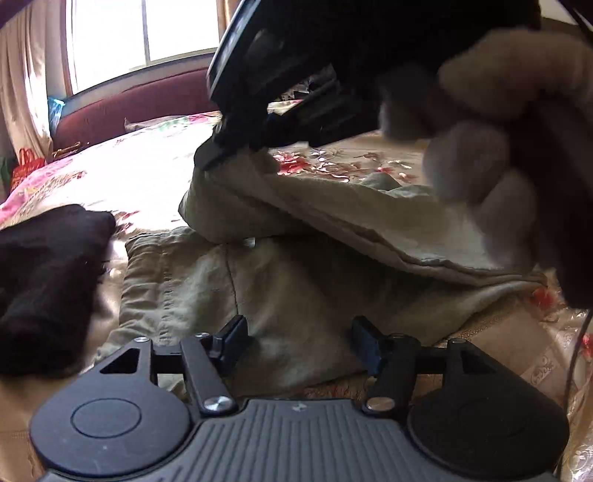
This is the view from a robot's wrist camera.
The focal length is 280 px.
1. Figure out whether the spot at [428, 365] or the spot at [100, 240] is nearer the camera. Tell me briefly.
The spot at [428, 365].
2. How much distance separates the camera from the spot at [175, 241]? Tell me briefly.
About 211 millimeters.
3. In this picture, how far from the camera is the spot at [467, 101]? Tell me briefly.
I'd estimate 55 millimeters.
